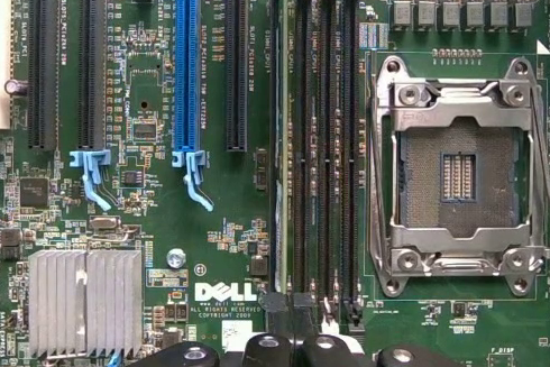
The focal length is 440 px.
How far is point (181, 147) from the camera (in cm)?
18.1
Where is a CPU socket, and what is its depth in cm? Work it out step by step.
Position in the image: (458, 158)
Opposite edges: (460, 80), (460, 275)
Span in the image = 275 - 80 = 195 px
Physical span ≈ 8.3 cm
Depth = focal length * physical span / span in the image = 440 * 8.3 / 195 = 18.7 cm
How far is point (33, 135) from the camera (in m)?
0.180
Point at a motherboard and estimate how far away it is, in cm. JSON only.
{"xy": [213, 89], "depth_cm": 19.0}
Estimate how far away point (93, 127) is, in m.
0.182
